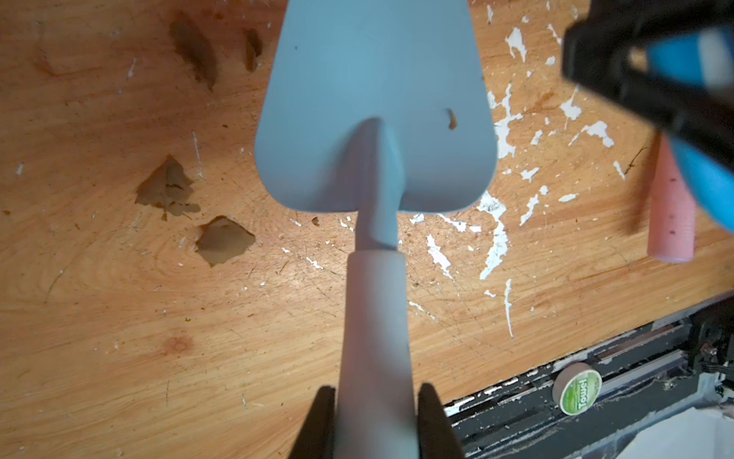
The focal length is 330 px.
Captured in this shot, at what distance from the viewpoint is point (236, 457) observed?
0.749 feet

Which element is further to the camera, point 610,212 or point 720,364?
point 720,364

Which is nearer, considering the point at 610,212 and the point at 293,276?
the point at 293,276

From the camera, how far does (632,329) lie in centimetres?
29.9

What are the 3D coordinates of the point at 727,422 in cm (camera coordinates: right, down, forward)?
(43.9, 22.1, 39.9)

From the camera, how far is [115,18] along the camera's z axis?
141 millimetres

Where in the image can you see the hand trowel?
(377, 63)

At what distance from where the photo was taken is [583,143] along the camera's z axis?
224 mm

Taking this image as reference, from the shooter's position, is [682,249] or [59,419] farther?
[682,249]

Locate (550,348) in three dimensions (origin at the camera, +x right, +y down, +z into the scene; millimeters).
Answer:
(156, 94, 278)

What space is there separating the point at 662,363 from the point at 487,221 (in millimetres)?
276

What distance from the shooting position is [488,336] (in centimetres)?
25.5

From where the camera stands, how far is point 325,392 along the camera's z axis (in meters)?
0.090

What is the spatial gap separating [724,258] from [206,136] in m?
0.448

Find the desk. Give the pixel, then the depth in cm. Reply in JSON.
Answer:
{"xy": [51, 341], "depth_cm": 17.5}

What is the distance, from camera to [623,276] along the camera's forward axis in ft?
0.903

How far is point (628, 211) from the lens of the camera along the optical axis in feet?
0.835

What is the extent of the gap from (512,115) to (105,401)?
29.1 centimetres

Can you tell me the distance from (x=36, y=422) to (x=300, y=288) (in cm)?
15.8
